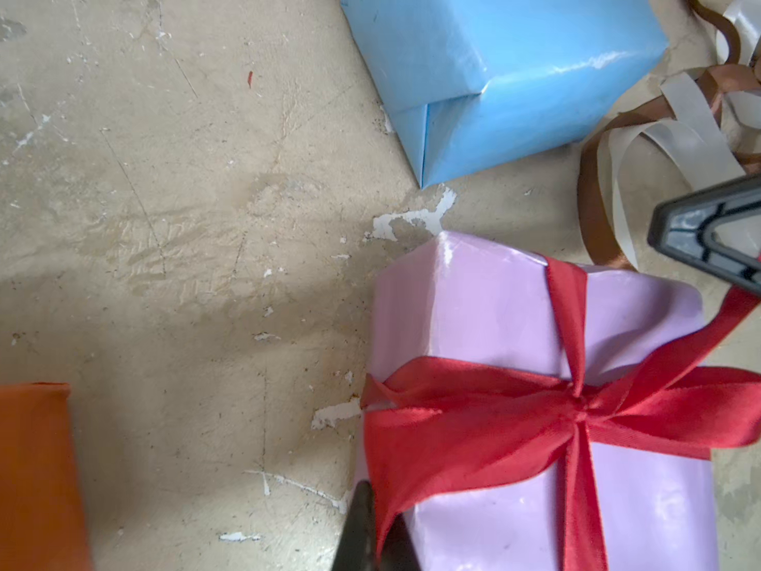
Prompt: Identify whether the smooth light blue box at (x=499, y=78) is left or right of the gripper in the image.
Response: right

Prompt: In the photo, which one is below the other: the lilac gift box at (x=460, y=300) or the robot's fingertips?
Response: the robot's fingertips

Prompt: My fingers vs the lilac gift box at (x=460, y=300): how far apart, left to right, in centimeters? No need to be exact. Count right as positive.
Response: +3

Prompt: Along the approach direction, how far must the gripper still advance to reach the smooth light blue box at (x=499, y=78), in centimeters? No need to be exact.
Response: 11

